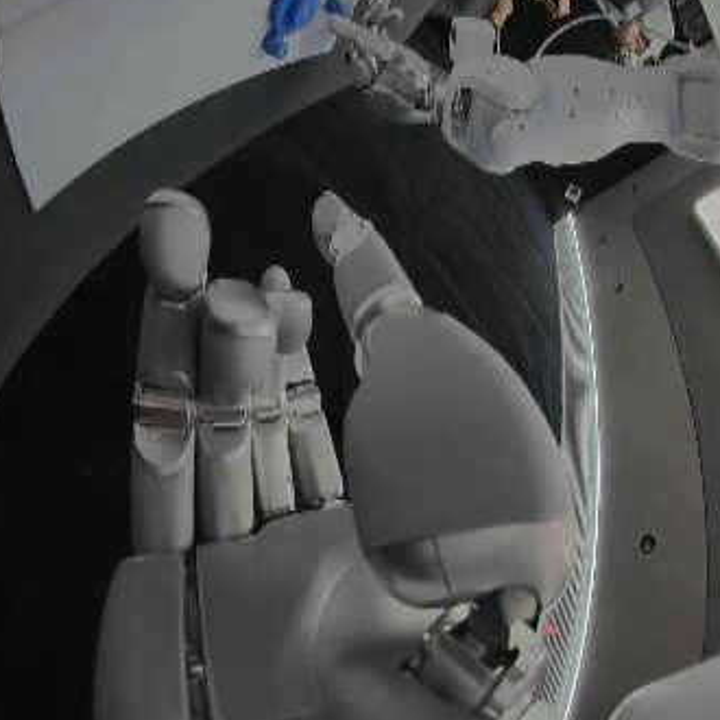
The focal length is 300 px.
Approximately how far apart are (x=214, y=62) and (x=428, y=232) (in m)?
1.007

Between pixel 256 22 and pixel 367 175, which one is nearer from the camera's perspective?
pixel 256 22

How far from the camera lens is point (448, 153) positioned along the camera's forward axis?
54.04 inches

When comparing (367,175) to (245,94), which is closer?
(245,94)

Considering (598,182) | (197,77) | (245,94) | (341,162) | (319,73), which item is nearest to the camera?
(197,77)

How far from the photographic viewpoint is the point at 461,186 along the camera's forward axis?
4.441 feet

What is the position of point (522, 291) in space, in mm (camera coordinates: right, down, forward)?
(890, -290, 1450)

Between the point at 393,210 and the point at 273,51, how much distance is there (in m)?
0.835

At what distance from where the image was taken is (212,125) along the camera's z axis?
0.249 metres

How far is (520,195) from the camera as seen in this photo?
6.323 ft

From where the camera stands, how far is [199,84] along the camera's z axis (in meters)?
0.174

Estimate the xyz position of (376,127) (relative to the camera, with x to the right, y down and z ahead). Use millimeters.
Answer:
(76, -769, 1066)

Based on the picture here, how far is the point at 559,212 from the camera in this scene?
2.388 meters

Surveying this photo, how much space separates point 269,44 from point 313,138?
74.7 cm

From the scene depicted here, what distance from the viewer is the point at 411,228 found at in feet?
3.360

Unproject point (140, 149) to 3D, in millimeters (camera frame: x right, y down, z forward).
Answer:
(-182, -139, 176)

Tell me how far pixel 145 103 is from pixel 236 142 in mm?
204

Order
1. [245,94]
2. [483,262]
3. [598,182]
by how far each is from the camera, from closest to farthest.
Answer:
[245,94], [483,262], [598,182]

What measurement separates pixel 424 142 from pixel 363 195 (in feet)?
2.006

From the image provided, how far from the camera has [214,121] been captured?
24.5 cm

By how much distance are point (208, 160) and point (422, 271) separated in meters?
0.811

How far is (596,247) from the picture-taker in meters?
1.873

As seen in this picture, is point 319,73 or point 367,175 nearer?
point 319,73
